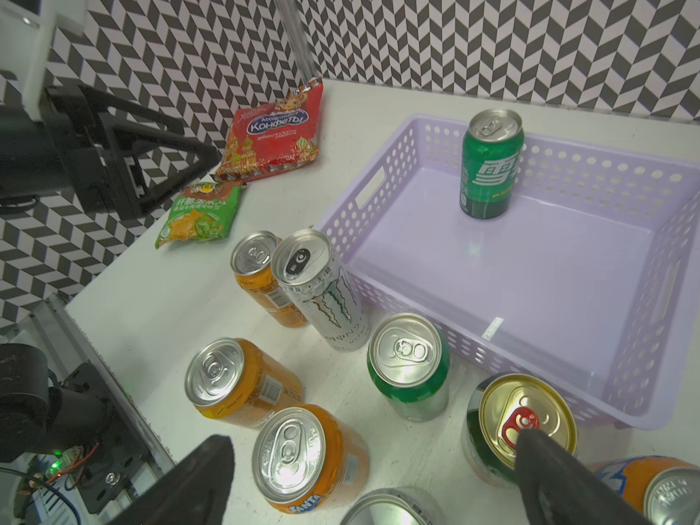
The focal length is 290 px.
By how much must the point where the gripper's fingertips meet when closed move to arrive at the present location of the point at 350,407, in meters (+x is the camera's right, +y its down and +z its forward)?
(-0.002, 0.090, 0.213)

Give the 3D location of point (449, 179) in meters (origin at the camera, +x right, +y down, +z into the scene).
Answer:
(0.153, -0.118, 0.451)

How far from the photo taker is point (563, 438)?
16.3 cm

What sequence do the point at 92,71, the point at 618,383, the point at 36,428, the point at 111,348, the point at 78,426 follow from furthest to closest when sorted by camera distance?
the point at 92,71, the point at 111,348, the point at 78,426, the point at 36,428, the point at 618,383

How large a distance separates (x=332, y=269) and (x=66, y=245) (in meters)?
0.550

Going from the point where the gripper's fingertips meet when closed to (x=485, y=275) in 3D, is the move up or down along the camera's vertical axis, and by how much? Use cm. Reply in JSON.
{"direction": "up", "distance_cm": 3.9}

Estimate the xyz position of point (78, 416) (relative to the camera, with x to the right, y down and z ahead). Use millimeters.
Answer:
(-304, 160, 327)

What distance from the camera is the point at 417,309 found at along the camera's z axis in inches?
10.46

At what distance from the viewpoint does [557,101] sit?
0.497 m

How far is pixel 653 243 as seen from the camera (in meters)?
0.318

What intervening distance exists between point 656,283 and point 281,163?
1.723 ft

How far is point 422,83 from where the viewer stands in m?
0.616

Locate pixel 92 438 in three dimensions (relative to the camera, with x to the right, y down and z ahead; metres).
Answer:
(-0.300, 0.192, 0.340)

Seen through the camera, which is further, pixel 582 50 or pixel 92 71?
pixel 92 71

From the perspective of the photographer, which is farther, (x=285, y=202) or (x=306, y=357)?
(x=285, y=202)

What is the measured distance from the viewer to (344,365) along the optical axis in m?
0.333

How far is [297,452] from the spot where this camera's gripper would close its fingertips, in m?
0.122

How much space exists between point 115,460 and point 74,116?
1.082ft

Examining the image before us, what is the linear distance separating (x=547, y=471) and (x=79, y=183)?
11.57 inches

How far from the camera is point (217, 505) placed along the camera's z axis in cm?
8.3

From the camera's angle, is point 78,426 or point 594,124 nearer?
point 78,426

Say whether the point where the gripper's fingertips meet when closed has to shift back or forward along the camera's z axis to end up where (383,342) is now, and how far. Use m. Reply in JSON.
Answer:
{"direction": "forward", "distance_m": 0.129}

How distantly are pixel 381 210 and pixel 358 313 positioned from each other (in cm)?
18.2

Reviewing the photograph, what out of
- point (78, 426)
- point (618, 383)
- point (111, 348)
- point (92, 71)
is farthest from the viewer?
point (92, 71)

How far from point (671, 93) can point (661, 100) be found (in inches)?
0.49

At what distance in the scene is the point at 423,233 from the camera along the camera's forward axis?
407mm

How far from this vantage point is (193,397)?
232 mm
